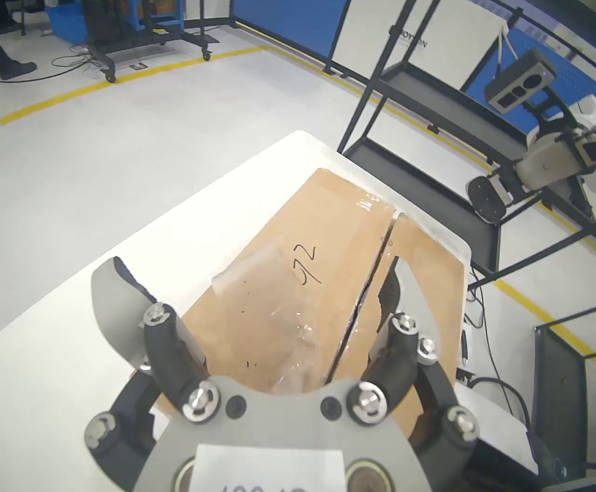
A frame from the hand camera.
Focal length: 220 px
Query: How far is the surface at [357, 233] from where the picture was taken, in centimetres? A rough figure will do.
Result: 26 cm
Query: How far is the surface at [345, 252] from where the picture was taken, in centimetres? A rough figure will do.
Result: 24 cm
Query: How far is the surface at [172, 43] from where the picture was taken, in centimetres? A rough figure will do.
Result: 218 cm
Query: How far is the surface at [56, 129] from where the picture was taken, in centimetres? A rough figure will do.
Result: 126 cm
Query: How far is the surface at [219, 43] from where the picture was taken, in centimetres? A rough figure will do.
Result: 241 cm
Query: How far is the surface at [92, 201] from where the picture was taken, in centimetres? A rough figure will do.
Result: 108 cm
